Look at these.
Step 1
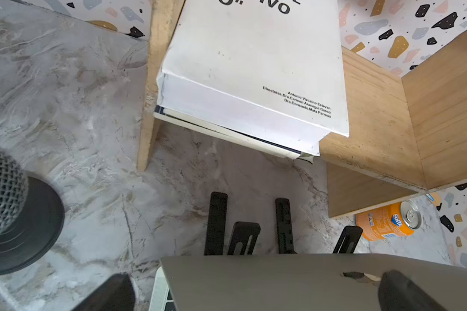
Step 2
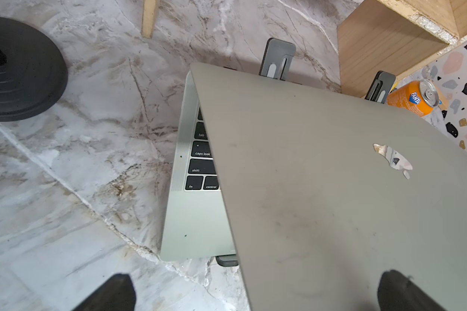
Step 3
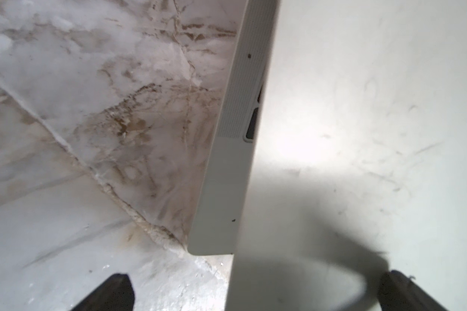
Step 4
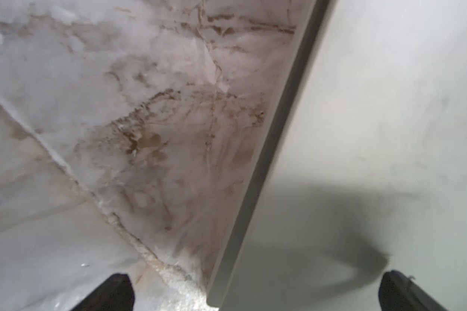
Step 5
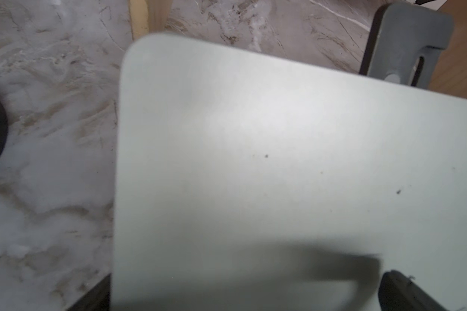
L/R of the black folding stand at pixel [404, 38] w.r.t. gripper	Right
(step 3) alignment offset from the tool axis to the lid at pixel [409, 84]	Right 47 mm and up 68 mm
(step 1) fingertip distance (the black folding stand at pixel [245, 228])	174 mm
